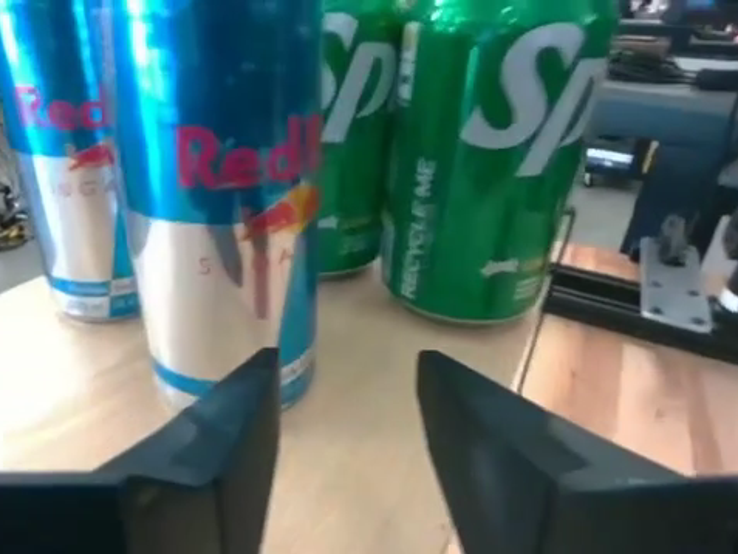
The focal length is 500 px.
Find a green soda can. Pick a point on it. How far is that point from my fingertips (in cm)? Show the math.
Where the fingertips would meet: pixel (351, 371), depth ≈ 11.0 cm
Green soda can: pixel (502, 56), depth ≈ 14.0 cm
Forward = object depth − fingertip depth = 14.0 − 11.0 = 3.0 cm
Right of the fingertips ≈ 4.5 cm
Down from the fingertips ≈ -8.3 cm
Straight-line distance = √(forward² + right² + down²) = √(3.0² + 4.5² + (-8.3)²) = 9.9 cm
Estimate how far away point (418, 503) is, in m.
0.13
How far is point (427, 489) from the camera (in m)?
0.13
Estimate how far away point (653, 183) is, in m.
0.70
